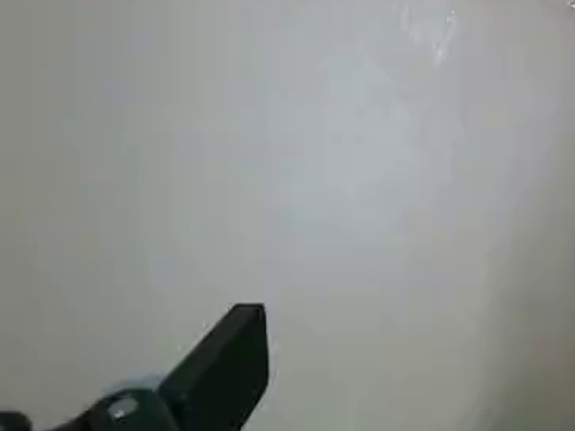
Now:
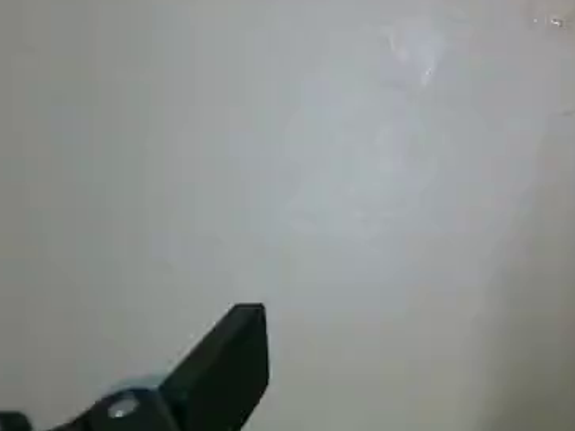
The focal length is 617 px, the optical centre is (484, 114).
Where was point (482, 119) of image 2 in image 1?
[492, 104]
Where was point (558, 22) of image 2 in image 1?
[572, 6]
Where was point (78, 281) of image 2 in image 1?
[78, 259]
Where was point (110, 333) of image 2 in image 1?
[110, 312]
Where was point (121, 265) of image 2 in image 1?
[122, 244]
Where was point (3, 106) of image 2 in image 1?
[2, 81]
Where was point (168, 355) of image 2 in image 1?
[169, 336]
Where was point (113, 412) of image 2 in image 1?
on the gripper
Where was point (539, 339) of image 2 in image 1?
[545, 328]
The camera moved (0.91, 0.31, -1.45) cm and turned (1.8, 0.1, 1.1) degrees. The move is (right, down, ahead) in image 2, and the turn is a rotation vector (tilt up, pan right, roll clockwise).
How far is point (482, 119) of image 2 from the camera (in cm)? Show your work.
In image 1: (492, 104)
Lens distortion: small
Corrected for the turn = (492, 104) rotated by (-1.8, -0.1, -1.1) degrees = (491, 123)
Disparity in x = 491 - 482 = 9 px, too small to triangulate
Depth by eye ~ 61.2 cm
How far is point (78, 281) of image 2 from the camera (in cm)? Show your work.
In image 1: (78, 259)
Lens distortion: small
Corrected for the turn = (78, 259) rotated by (-1.8, -0.1, -1.1) degrees = (76, 288)
Disparity in y = 288 - 281 = 7 px, too small to triangulate
Depth by eye ~ 66.9 cm
